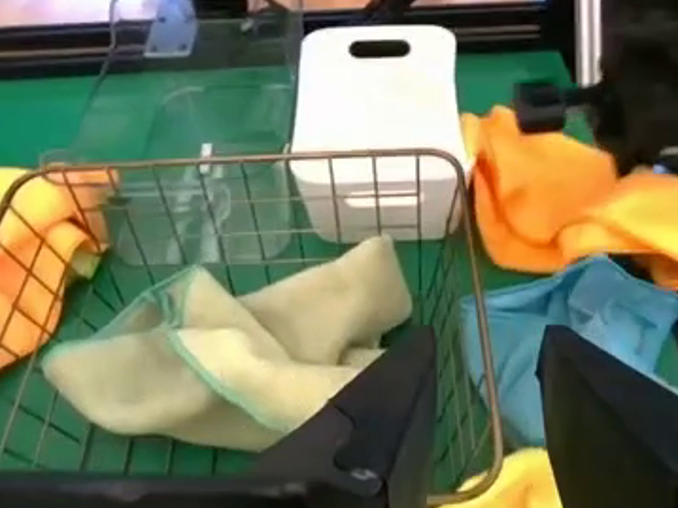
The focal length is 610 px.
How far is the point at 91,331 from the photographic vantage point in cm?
48.1

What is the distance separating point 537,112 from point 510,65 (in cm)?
26.1

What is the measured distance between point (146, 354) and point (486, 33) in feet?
1.595

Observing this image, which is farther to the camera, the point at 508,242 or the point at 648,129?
the point at 508,242

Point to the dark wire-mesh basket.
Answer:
(252, 203)

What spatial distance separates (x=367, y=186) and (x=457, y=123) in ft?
0.391

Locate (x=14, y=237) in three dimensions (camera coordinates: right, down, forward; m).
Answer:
(-0.229, -0.012, 0.466)

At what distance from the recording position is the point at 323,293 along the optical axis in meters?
0.405

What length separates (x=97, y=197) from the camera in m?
0.528

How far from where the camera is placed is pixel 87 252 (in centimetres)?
50.1

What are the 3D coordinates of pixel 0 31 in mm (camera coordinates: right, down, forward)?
(-368, -246, 716)

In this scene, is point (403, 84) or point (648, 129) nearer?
point (648, 129)

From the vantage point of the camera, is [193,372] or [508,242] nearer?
[193,372]

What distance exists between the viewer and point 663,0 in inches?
13.68

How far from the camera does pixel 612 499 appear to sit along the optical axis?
70mm

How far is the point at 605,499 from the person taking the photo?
0.072m

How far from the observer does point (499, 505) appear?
0.340m

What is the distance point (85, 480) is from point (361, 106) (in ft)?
1.668
